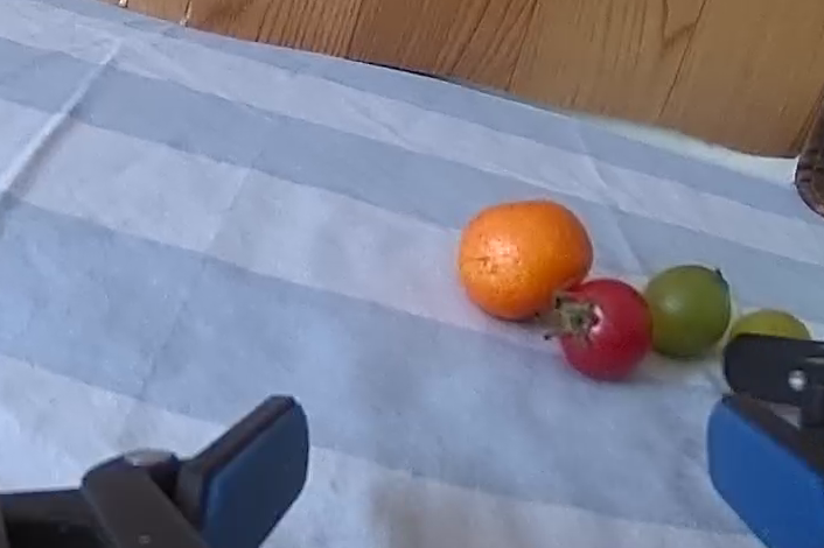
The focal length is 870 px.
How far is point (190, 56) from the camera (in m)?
0.377
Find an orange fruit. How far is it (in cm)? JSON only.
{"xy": [521, 252], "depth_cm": 24.4}
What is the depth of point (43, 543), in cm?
8.1
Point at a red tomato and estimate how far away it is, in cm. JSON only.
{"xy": [605, 331], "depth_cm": 23.7}
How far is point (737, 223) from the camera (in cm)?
40.7
